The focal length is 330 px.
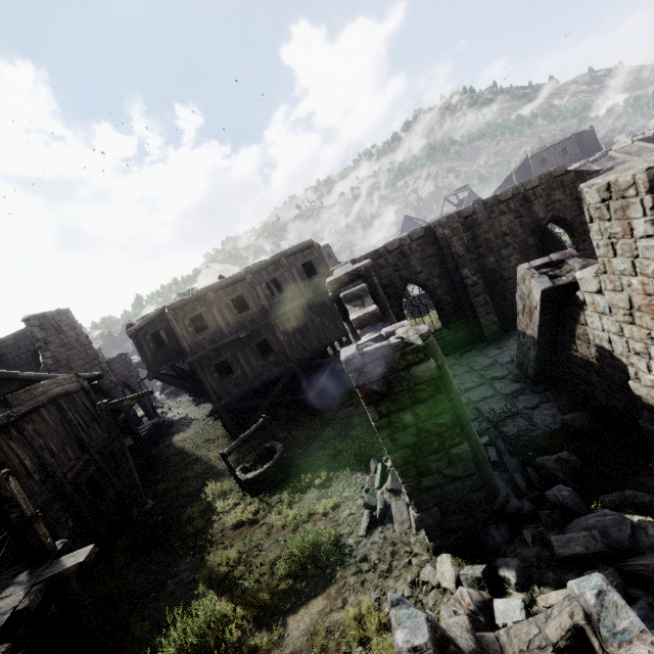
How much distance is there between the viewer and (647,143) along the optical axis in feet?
100

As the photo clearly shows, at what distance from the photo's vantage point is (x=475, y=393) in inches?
468

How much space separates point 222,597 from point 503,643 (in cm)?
731

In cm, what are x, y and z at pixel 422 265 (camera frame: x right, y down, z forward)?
(439, -284, 1501)

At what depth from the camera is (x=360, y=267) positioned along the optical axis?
10.2 metres

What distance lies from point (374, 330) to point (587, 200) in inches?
197

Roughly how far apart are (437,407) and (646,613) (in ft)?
10.5

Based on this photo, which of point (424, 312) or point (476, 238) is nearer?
point (476, 238)

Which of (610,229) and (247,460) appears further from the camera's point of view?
(247,460)

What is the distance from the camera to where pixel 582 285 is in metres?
7.23

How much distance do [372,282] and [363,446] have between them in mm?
5861

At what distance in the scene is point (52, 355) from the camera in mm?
20328

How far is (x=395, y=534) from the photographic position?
24.0 ft

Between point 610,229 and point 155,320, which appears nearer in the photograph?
point 610,229

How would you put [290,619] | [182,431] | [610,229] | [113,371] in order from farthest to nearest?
[113,371]
[182,431]
[290,619]
[610,229]

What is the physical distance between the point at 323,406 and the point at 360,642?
1463cm

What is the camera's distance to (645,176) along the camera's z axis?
460 centimetres

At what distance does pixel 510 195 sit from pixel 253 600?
54.3 feet

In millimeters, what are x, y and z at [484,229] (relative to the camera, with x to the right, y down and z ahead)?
(7039, -4351, 14578)

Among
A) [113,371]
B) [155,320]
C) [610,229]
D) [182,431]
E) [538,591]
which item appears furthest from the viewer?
[113,371]

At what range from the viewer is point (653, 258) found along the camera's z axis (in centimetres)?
497

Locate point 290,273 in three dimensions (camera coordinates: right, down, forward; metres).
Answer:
(-2.08, -3.08, 18.78)

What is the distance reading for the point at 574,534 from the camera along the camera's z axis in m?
4.87
